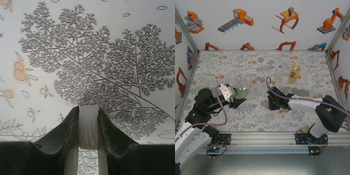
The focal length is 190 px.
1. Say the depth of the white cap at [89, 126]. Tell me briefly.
Approximately 13.4 cm.
